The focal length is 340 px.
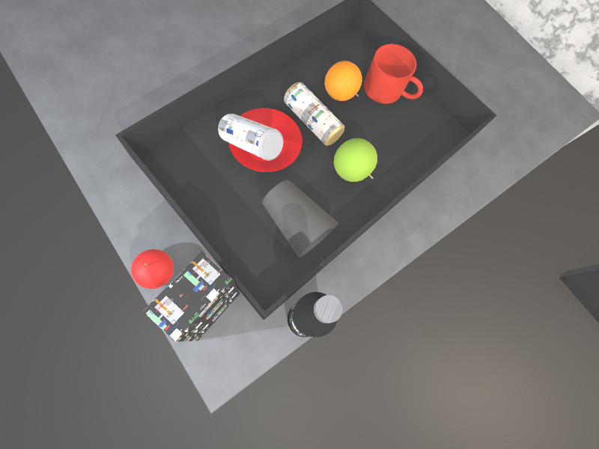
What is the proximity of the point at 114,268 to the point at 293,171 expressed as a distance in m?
1.135

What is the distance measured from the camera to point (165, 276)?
55.5cm

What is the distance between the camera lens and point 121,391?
4.346ft

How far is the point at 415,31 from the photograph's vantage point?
840mm

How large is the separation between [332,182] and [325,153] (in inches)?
2.53

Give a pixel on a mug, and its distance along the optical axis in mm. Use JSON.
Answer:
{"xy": [394, 66], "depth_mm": 762}

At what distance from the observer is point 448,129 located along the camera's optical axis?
2.478ft

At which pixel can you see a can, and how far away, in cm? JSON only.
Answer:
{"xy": [314, 114], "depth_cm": 67.2}

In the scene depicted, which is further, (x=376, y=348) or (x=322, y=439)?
(x=376, y=348)

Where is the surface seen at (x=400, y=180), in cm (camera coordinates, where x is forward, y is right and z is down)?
(70.3, 20.7, -8.9)

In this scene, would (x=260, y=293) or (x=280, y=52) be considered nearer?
(x=260, y=293)

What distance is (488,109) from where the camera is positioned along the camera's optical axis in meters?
0.693

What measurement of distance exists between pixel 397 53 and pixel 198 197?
0.511m

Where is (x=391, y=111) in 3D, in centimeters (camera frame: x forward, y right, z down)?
(75.4, 20.2, -24.7)

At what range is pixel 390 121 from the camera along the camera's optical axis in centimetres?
74.6

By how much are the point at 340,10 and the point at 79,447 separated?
163.7cm

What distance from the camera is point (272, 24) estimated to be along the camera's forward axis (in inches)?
31.45

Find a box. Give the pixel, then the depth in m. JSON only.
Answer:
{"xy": [193, 300], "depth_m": 0.437}

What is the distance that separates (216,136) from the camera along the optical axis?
69.0 centimetres

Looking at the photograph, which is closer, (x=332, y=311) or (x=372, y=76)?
(x=332, y=311)

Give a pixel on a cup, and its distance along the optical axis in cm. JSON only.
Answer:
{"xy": [298, 217], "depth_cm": 56.6}
